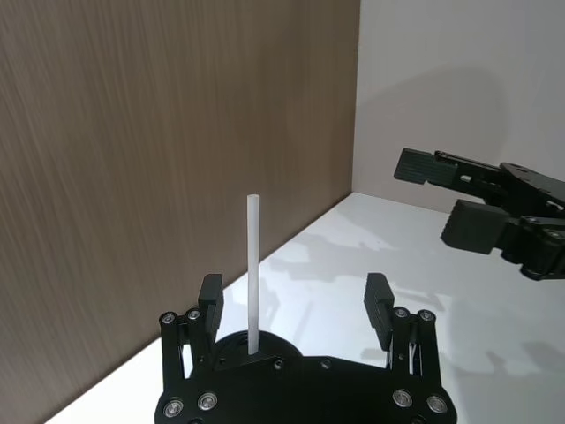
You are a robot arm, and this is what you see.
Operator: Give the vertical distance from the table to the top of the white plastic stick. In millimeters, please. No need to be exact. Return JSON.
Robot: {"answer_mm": 203}
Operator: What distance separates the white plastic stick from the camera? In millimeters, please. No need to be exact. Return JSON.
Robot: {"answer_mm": 243}
